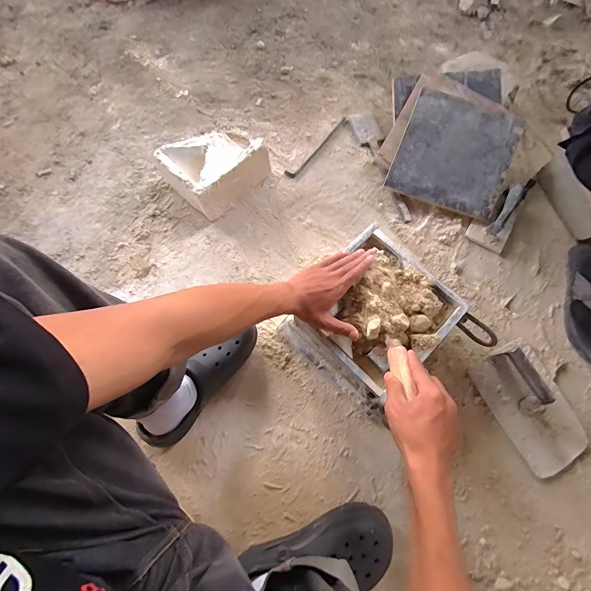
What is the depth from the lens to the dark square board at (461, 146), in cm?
73.7
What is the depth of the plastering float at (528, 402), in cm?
59.1
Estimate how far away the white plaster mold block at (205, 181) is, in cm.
74.5
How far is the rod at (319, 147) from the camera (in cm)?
81.0
